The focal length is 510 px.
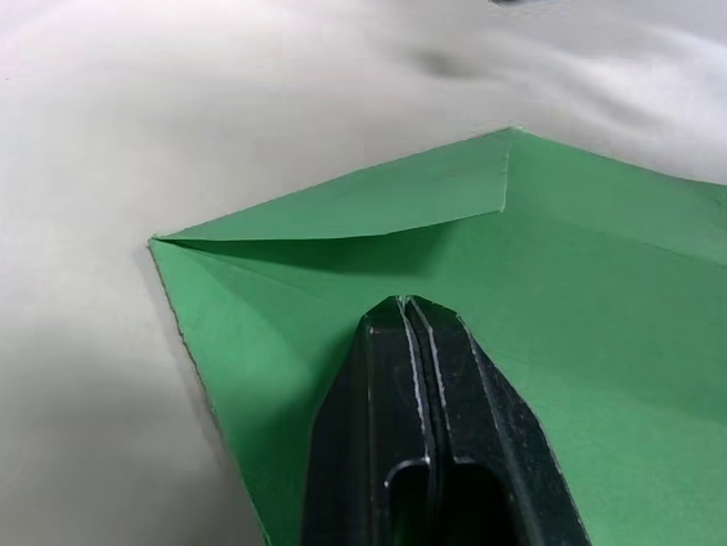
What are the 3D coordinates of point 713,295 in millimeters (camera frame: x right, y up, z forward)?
(77, -5, 110)

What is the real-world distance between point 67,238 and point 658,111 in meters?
0.181

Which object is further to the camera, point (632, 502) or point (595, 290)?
point (595, 290)

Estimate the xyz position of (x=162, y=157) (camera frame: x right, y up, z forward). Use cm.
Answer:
(-5.0, 2.9, 12.6)

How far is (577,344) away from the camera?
0.328ft

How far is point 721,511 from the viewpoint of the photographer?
0.082 metres

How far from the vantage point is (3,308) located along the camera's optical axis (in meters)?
0.098

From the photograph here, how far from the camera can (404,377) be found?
0.221ft

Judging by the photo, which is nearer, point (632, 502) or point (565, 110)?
point (632, 502)

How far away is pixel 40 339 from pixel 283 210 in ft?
0.178

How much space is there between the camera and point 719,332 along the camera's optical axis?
0.341 ft

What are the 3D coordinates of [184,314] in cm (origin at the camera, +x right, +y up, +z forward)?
(-3.4, -0.8, 9.6)

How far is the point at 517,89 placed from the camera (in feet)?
0.539

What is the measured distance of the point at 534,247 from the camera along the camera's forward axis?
11.2cm

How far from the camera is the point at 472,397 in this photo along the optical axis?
2.54 inches

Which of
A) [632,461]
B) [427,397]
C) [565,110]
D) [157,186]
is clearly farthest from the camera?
[565,110]

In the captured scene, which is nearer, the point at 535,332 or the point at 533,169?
the point at 535,332

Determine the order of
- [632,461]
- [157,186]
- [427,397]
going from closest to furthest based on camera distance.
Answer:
1. [427,397]
2. [632,461]
3. [157,186]

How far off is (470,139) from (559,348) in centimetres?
7.1

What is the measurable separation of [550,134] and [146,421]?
5.26 inches

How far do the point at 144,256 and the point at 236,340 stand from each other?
0.106 ft

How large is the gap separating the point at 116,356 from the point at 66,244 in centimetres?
3.0

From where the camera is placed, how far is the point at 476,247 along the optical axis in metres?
0.111
